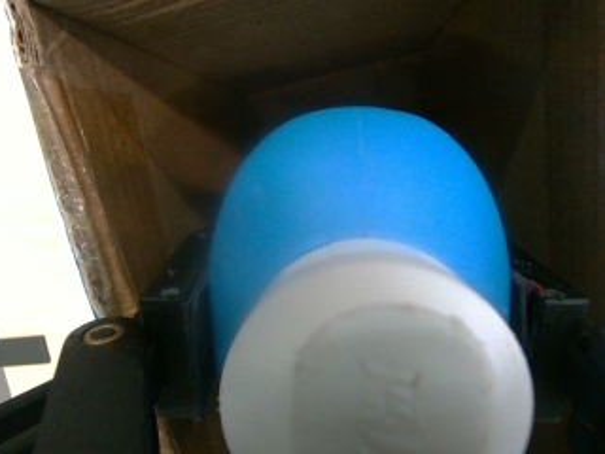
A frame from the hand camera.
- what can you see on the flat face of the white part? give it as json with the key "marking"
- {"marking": "a faint mark that looks embossed"}
- how far away is the point at 280,367 from the white cap located at 375,360
- 1.2cm or so.
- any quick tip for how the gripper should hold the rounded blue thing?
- grip both sides evenly, lift slowly
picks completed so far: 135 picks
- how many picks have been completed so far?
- 135 picks
- Could you check which is nearer to the camera, the white cap located at 375,360 or the point at 515,190?
- The white cap located at 375,360 sits closer.
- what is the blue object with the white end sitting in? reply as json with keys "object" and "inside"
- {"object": "blue object with white end", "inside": "brown cardboard box"}
